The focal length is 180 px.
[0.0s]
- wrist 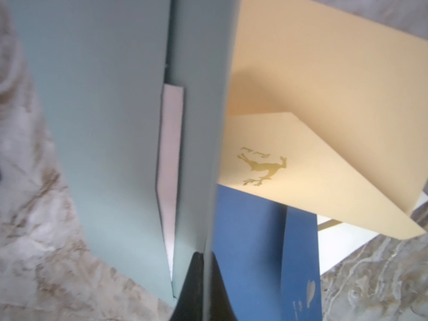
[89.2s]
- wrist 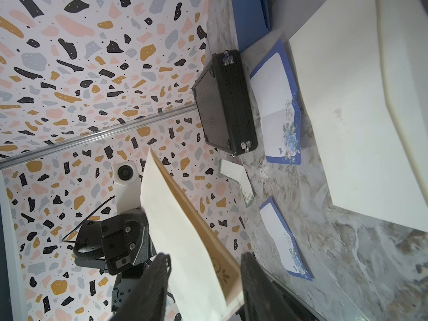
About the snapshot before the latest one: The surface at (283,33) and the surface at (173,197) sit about 11 centimetres from each other.
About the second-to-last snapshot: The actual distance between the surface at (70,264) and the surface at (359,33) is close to 29 centimetres.
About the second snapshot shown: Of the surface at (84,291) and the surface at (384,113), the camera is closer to the surface at (384,113).
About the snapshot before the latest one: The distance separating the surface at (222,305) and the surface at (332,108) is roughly 11 centimetres.
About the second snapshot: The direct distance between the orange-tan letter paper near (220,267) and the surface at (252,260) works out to 3 centimetres.
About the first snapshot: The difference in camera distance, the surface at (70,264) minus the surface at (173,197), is 8 centimetres.
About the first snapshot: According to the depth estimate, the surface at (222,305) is 6 centimetres from the camera.
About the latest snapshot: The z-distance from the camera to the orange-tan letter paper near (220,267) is 11 centimetres.
